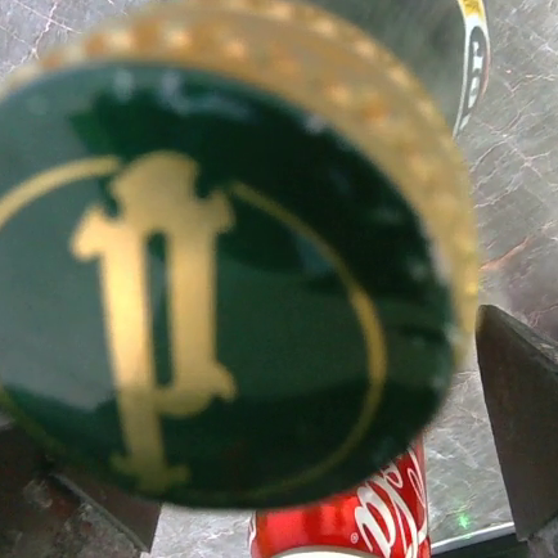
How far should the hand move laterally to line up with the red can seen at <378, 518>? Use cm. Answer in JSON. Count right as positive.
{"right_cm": 1.4}
